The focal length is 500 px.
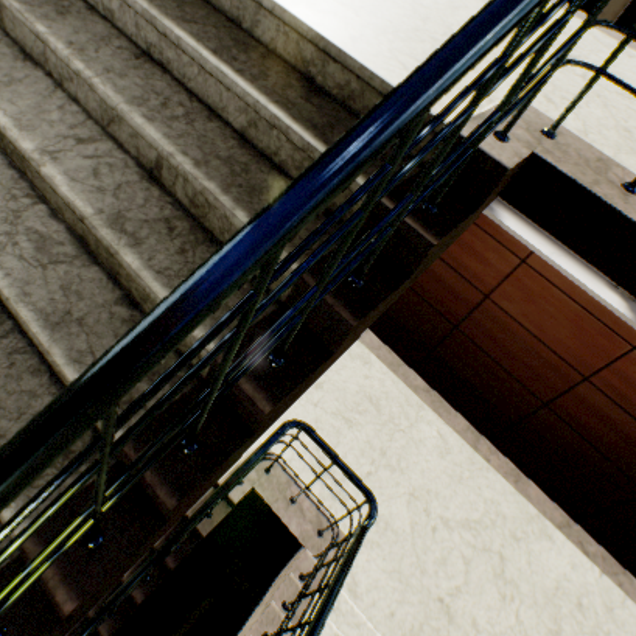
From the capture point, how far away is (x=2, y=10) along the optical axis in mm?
1816

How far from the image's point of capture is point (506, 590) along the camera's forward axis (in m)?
4.66

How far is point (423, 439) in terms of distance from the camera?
520 centimetres

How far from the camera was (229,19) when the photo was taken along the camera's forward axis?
6.11 feet

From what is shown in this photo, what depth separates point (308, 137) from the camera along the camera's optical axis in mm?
1566

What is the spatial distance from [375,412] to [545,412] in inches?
59.6

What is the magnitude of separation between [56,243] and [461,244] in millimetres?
3630

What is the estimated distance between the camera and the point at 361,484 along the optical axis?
11.8 ft

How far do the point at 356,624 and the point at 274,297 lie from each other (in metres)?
3.66

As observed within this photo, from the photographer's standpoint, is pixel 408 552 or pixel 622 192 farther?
pixel 408 552

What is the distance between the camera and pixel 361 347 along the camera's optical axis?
18.2 ft

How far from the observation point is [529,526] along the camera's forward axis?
510 centimetres

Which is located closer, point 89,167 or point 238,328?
point 238,328

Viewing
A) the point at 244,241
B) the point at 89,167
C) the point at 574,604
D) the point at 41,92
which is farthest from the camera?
the point at 574,604

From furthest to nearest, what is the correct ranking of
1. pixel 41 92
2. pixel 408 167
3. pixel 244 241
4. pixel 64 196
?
pixel 41 92, pixel 64 196, pixel 408 167, pixel 244 241

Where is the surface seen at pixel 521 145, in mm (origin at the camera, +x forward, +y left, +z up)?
(1653, -664, 574)

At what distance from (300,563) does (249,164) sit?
3270 mm

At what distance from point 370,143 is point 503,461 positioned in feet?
17.3

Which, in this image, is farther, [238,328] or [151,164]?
[151,164]

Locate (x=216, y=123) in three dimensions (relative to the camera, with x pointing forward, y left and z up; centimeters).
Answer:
(173, 37, 72)

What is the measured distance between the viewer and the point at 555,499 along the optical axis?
532cm

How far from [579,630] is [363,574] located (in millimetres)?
1938

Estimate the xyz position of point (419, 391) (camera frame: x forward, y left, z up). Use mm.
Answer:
(5515, -1041, -738)
